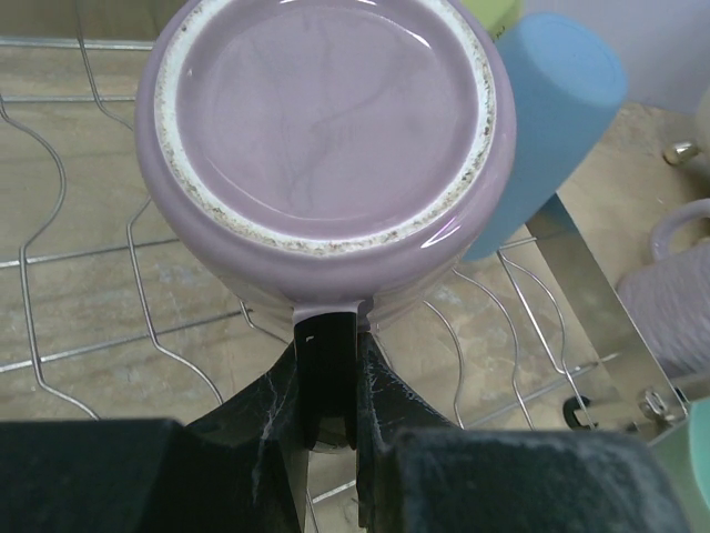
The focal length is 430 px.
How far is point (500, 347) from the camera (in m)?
0.285
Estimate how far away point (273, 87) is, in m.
0.090
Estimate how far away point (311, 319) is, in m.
0.090
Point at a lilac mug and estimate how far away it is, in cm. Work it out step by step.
Position in the image: (326, 141)
Endpoints: (143, 176), (507, 176)
Span in pixels = 507 - 143 = 364 px
Real span: about 7.4 cm
Depth = focal length * real span / span in pixels = 430 * 7.4 / 364 = 8.7 cm
